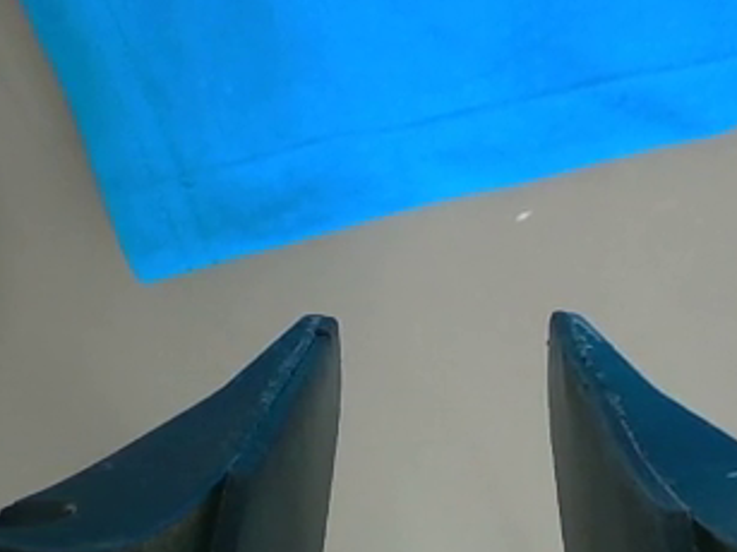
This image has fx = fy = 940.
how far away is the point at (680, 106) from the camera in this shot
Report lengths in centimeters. 21.8 cm
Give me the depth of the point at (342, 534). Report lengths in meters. 0.299 m
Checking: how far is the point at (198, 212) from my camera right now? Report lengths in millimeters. 237 mm
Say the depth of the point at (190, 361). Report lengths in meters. 0.267 m
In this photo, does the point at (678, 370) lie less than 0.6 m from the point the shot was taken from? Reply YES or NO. YES
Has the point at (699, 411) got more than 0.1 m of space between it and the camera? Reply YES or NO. YES
